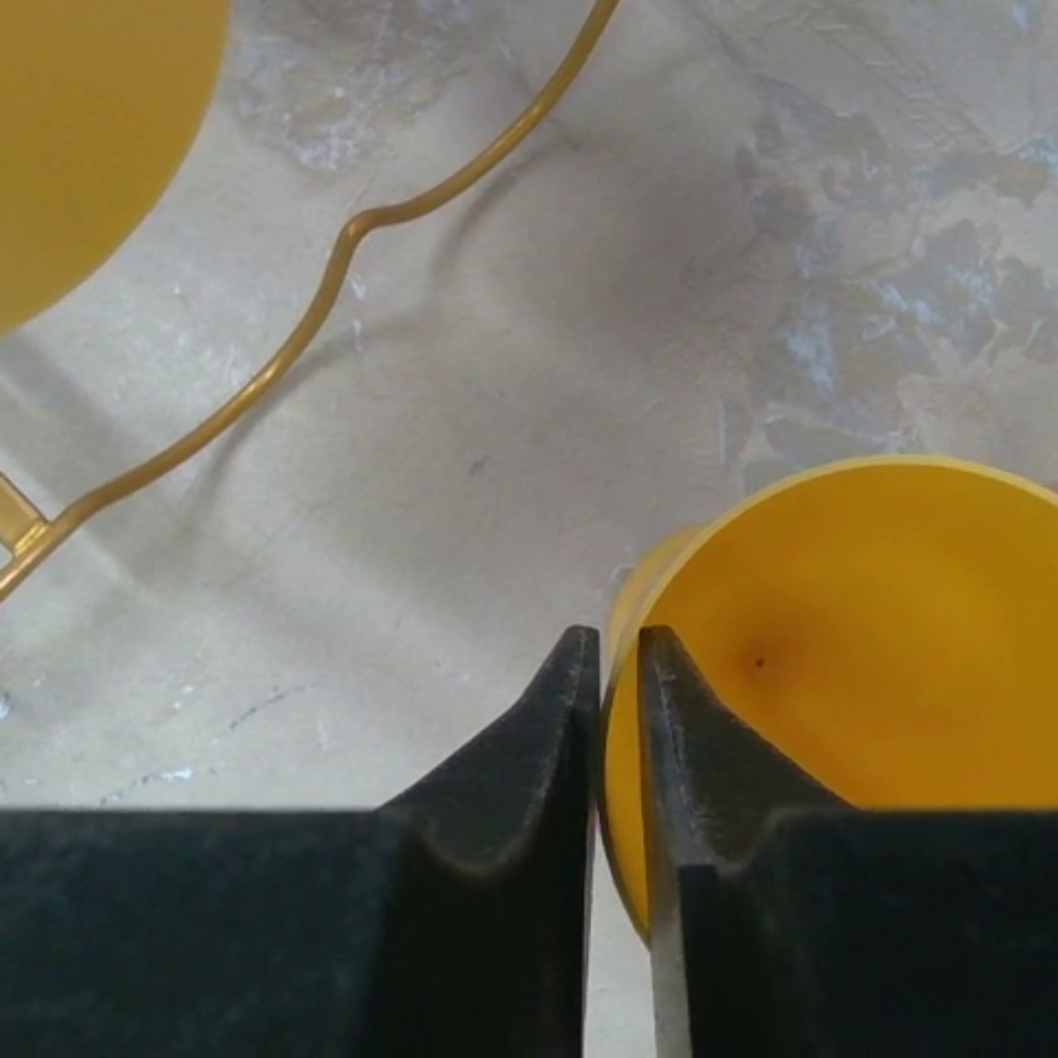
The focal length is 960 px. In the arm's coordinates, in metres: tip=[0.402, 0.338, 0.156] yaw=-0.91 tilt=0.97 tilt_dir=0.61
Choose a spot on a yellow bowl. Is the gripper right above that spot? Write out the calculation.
Yellow bowl: pixel (911, 611)
Where the gripper would land: (589, 627)
Error right in the image ≈ 0.056 m
Error up in the image ≈ 0.005 m
Image right, in the arm's axes = (cos(yaw), sin(yaw)) = (cos(-0.91), sin(-0.91)) = (0.614, -0.790)
Image up, in the arm's axes = (-sin(yaw), cos(yaw)) = (0.790, 0.614)
Move = error right × image right + error up × image up = 0.056 × (0.614, -0.790) + 0.005 × (0.790, 0.614) = (0.038, -0.041) m
New position = tip + move = (0.402, 0.338) + (0.038, -0.041) = (0.440, 0.297) m
Length of the move = √(0.038² + (-0.041)²) = 0.056 m
Lined up (within 0.02 m)? 0.056 ≥ 0.02, so no
